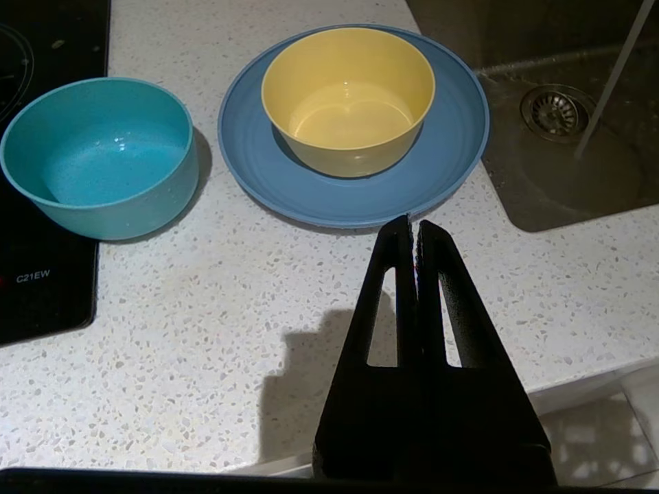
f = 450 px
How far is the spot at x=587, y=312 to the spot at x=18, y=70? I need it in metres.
They're about 0.516 metres apart.
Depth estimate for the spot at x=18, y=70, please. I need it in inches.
About 17.0 inches.
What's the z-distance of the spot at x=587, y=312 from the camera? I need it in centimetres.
Its depth is about 28.2 centimetres.
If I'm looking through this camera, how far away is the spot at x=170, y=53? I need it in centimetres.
About 44.2 centimetres from the camera.
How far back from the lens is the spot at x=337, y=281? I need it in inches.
12.3 inches, roughly.
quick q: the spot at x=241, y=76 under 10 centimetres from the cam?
no
